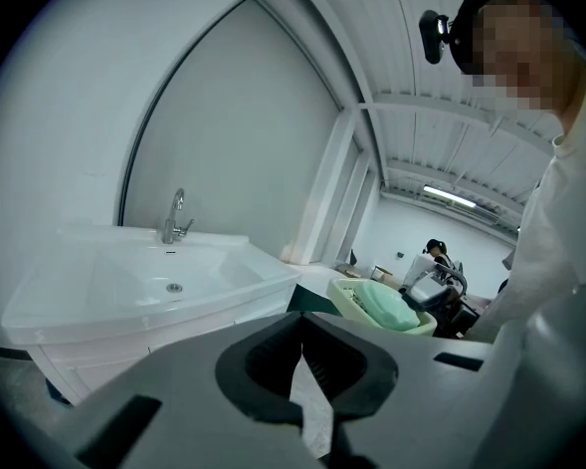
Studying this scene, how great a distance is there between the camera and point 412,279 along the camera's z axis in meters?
0.194

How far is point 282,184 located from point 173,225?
92.4 cm

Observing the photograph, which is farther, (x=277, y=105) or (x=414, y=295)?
(x=277, y=105)

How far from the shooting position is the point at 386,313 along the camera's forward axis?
0.334ft

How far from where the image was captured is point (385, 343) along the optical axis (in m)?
0.056

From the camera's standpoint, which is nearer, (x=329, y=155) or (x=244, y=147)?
(x=244, y=147)

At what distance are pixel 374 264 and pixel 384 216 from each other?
1295 millimetres

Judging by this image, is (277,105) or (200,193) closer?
(200,193)

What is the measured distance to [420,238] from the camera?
3.103 meters

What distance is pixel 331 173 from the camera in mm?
1553

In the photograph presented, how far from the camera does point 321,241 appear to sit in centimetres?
222.3

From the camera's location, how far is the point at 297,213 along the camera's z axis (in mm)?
1590

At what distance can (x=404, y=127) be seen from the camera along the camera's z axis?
5.211 ft

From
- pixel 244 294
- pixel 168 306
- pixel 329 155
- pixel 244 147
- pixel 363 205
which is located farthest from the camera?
pixel 363 205

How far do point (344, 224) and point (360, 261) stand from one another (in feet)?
6.384

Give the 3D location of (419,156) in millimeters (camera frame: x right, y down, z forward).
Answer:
(2203, -1398, 1978)

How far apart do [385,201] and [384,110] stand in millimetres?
2534

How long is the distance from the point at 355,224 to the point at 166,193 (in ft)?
9.719

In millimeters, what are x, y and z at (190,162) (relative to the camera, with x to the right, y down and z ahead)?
(-572, -400, 707)

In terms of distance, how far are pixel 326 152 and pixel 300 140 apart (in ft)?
1.450

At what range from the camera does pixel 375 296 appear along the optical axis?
0.398 feet

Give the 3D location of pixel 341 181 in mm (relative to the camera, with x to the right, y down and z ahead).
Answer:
(720, -792, 2103)

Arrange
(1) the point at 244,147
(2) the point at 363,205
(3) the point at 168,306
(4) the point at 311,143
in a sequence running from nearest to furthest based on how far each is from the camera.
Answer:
(3) the point at 168,306 → (1) the point at 244,147 → (4) the point at 311,143 → (2) the point at 363,205
